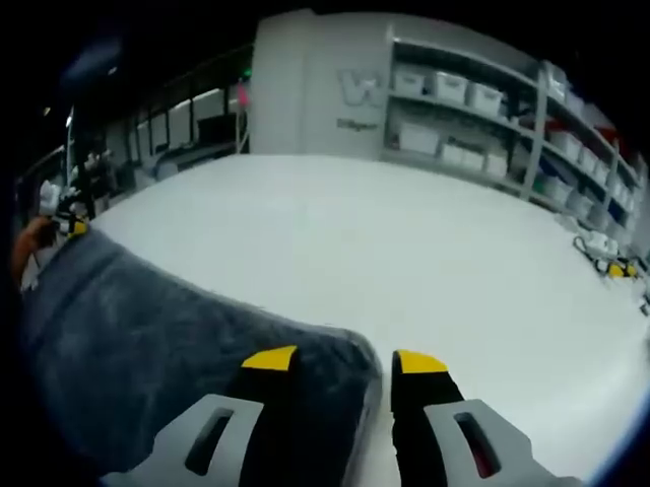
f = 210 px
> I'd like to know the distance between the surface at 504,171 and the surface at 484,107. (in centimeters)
74.9 cm
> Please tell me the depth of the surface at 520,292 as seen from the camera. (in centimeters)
19.0 cm
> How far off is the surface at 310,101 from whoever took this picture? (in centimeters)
203.0 cm
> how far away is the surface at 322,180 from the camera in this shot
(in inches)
19.6 in
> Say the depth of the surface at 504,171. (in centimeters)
159.2 cm
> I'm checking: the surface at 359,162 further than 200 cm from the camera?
No
